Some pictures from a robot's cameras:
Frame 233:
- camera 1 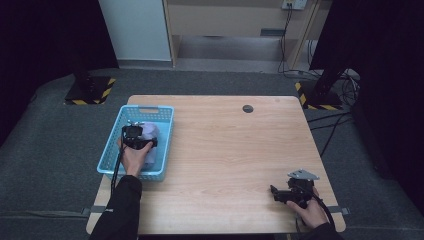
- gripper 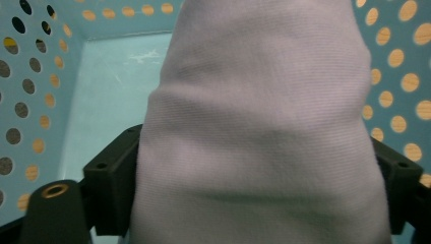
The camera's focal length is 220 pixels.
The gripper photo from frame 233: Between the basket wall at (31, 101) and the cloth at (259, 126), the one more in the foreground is the cloth.
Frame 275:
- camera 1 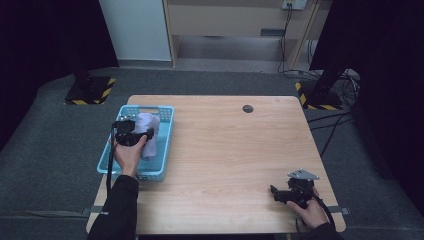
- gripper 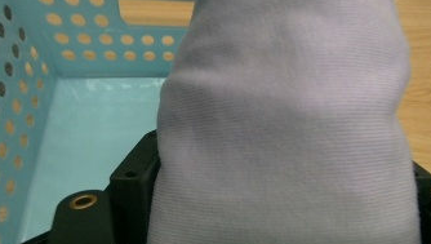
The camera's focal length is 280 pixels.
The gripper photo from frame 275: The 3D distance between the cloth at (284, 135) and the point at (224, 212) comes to 21 mm.
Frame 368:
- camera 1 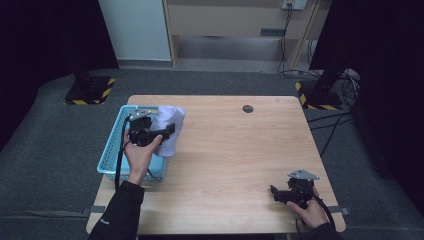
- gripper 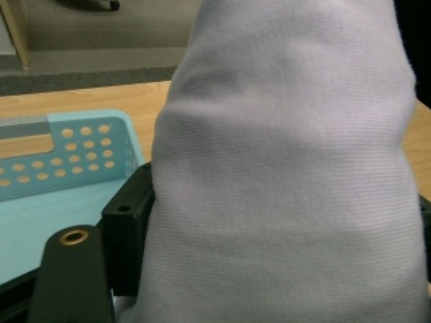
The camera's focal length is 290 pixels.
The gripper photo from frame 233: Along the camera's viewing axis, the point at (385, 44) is 116 mm out.
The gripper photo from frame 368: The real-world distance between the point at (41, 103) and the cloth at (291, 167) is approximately 399 mm.
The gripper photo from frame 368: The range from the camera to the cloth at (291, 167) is 53 mm.
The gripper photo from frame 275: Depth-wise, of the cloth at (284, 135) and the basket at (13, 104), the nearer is the cloth.
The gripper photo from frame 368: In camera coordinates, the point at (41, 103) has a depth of 370 mm.
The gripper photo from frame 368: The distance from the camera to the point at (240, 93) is 58 mm.
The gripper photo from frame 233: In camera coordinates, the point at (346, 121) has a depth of 49 mm.
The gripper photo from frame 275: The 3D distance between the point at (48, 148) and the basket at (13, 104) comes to 41 mm.
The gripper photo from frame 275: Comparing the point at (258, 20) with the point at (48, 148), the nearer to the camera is the point at (258, 20).
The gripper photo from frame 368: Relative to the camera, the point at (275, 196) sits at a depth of 55 mm.
